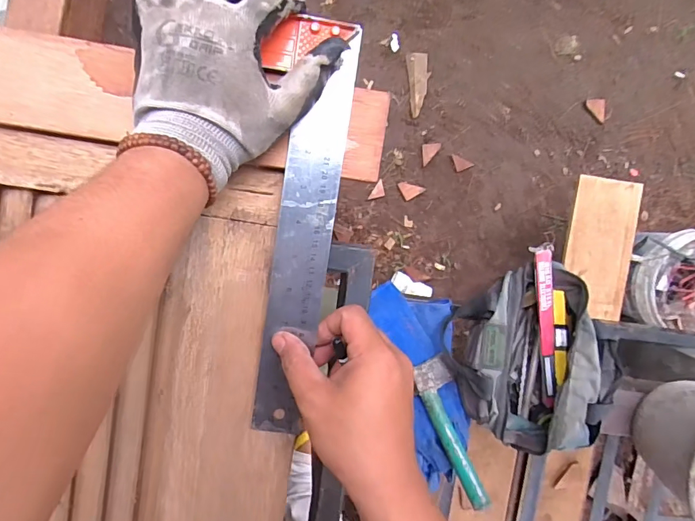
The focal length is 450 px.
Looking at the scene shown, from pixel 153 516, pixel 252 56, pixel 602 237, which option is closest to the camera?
pixel 252 56

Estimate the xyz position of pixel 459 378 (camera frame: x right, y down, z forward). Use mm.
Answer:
(208, 219, 838)

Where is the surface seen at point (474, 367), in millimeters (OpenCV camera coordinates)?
(228, 192, 813)

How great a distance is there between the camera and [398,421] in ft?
0.945

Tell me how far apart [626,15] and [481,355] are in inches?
50.83

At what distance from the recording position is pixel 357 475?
0.275 meters

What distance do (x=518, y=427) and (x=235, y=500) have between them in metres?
0.644

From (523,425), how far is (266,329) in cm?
67.6

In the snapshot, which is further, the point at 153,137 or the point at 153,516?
the point at 153,516

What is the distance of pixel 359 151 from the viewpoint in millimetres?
325

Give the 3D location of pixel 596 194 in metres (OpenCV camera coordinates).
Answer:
(0.673, -0.180, 1.235)

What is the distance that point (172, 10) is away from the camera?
0.876 ft

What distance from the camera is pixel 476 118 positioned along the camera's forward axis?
148.5cm

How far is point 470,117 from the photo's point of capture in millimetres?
1481

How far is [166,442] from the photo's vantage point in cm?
34.4

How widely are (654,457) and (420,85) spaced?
1.159 metres

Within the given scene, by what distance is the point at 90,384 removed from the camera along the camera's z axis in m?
0.174

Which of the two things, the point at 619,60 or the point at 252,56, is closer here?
the point at 252,56

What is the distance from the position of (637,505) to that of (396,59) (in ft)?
5.686

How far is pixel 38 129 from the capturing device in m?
0.308

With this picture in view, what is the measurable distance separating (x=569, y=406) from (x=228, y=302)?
698 mm

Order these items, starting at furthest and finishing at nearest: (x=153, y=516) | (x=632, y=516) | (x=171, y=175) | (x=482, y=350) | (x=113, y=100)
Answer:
(x=632, y=516)
(x=482, y=350)
(x=153, y=516)
(x=113, y=100)
(x=171, y=175)

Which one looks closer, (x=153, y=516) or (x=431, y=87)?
(x=153, y=516)
